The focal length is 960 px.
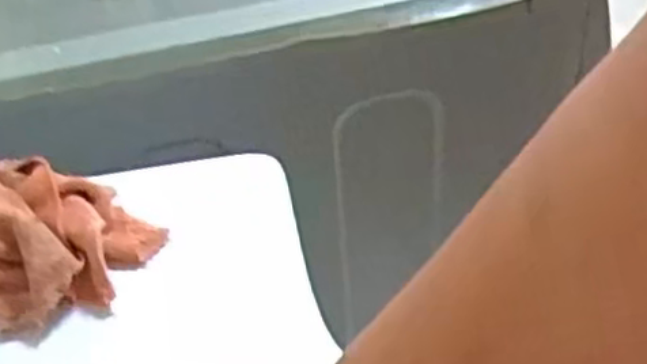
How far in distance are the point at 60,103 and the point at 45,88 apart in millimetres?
15

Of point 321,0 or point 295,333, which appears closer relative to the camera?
point 295,333

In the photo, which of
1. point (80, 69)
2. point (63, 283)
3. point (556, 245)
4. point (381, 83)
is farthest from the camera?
point (381, 83)

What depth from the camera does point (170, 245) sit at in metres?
0.52

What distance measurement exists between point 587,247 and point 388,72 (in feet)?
1.52

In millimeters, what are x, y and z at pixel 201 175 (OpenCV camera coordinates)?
(-70, -3, 550)

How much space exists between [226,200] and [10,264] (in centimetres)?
12.4

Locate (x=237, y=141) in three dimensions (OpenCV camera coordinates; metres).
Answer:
(-0.062, -0.029, 0.689)

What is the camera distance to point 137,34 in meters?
0.61

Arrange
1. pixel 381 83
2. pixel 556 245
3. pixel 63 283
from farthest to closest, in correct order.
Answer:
pixel 381 83, pixel 63 283, pixel 556 245

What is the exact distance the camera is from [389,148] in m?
0.74

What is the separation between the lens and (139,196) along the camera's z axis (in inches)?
20.97

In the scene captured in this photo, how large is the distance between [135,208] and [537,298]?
0.35m

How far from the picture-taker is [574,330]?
0.651 ft

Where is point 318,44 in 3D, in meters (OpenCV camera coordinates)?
(-0.003, -0.087, 0.611)

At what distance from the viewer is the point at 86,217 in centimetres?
49.3

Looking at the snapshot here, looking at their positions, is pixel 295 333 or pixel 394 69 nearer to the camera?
pixel 295 333

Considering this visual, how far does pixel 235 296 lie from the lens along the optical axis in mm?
498

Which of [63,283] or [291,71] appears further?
[291,71]

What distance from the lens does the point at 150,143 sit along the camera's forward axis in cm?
66.4

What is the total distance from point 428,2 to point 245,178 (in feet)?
0.58

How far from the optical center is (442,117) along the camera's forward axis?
72.1 centimetres

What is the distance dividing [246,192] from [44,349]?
5.58 inches
